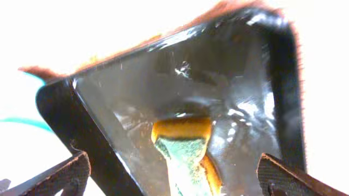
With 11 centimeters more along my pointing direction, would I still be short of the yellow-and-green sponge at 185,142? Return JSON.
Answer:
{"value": false}
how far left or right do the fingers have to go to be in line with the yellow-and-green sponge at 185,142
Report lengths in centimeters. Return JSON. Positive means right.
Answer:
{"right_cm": 1.1}
